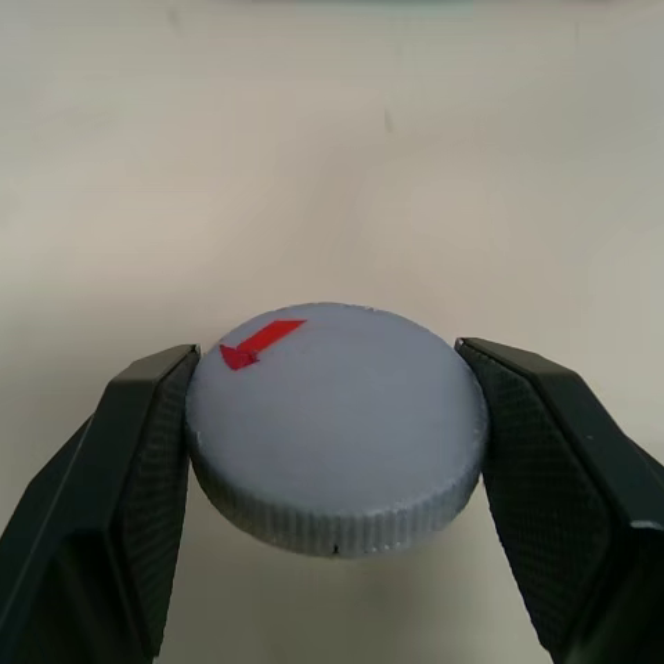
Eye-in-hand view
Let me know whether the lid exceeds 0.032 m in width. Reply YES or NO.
YES.
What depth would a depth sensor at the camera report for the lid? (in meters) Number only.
0.078
